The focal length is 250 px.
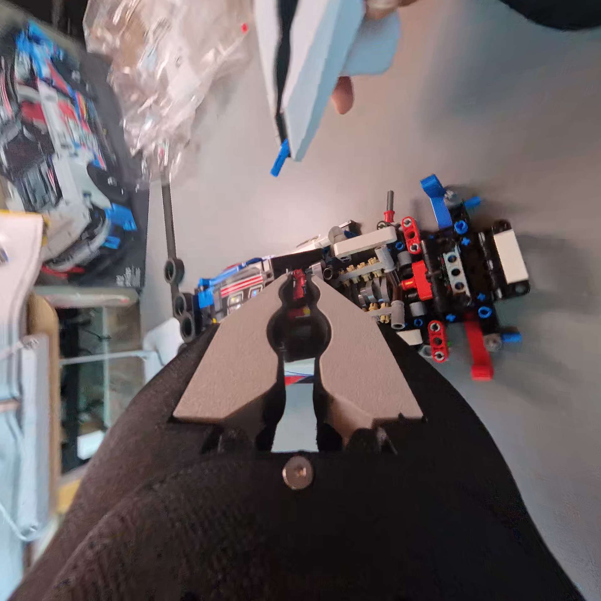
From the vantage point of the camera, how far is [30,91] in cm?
35.4

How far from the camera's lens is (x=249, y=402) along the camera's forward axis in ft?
0.221

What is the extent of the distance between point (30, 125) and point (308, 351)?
1.701 feet

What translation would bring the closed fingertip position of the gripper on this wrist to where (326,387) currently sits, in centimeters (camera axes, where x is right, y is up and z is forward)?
(0.8, -3.9, -8.1)

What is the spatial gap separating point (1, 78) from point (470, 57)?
0.552m

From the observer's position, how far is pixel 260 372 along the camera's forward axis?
76 mm

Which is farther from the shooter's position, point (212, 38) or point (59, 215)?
point (59, 215)

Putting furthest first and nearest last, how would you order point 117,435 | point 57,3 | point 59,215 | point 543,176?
point 57,3, point 59,215, point 543,176, point 117,435

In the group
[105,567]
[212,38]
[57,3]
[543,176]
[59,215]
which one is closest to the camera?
[105,567]

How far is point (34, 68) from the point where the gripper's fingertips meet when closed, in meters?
0.527

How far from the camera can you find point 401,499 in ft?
0.153

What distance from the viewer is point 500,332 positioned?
0.143 meters

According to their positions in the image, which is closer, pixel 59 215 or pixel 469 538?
pixel 469 538

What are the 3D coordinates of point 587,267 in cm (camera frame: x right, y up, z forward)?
(14.2, 1.6, 12.5)

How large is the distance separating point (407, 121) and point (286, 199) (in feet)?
0.394

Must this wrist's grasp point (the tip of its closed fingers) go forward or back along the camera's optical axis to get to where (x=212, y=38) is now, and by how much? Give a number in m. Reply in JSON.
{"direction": "forward", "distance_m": 0.143}

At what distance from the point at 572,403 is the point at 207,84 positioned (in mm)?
449

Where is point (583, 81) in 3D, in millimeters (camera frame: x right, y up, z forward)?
(140, 108, 125)

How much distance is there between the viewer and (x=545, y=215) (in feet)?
0.442

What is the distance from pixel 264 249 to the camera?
0.277 m

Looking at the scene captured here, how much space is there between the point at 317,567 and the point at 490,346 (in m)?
0.140

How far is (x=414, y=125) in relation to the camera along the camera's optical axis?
0.577ft

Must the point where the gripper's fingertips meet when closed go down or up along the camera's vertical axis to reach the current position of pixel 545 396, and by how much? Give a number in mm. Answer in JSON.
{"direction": "down", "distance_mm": 66}

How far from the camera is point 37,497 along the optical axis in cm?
25.8

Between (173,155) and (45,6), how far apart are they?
69.7 cm

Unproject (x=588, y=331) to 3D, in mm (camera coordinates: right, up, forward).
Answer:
(143, -15, 125)

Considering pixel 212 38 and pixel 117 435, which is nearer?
pixel 117 435
